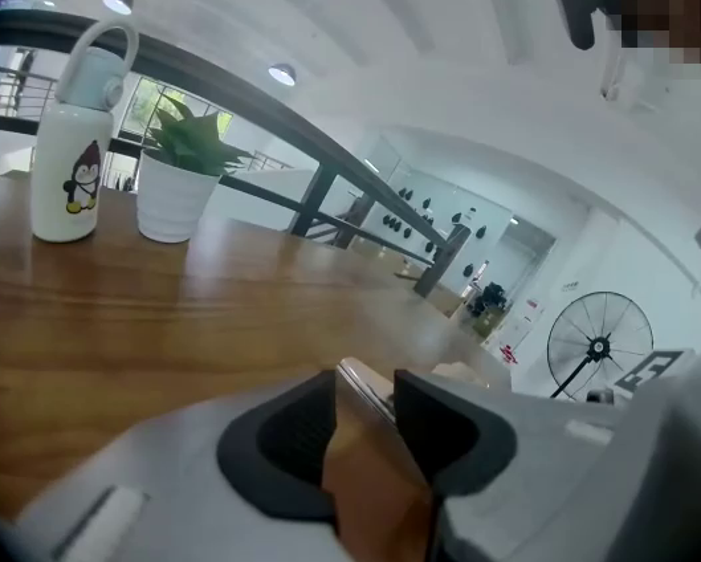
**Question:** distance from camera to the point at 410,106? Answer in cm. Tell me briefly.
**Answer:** About 209 cm.

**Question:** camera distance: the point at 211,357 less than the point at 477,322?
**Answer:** yes

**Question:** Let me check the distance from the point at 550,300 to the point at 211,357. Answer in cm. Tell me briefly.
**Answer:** Looks like 307 cm.

